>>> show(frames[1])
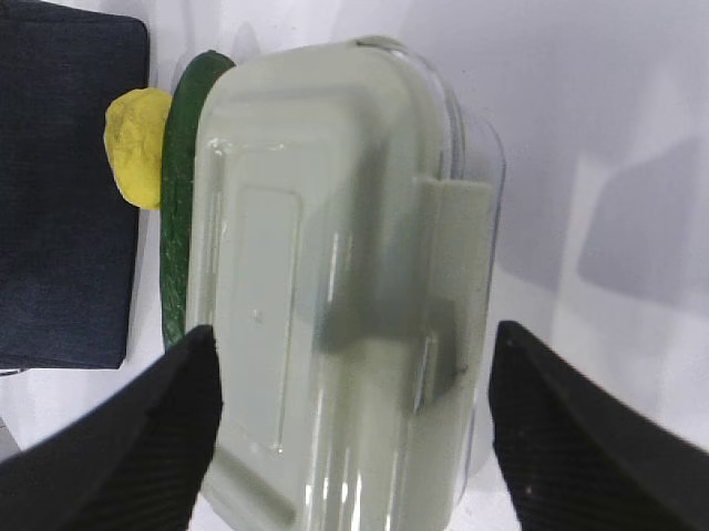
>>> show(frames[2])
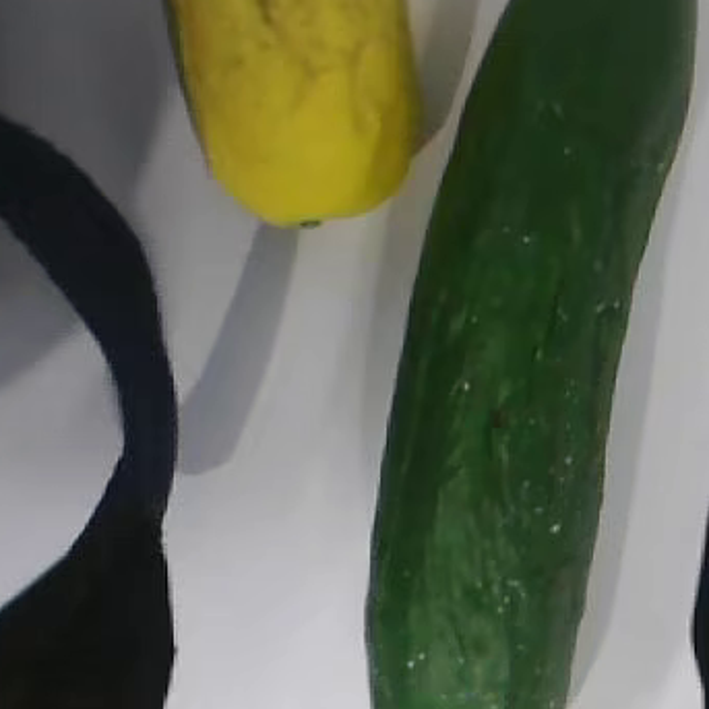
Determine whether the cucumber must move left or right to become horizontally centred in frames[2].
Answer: left
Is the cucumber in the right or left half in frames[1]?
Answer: left
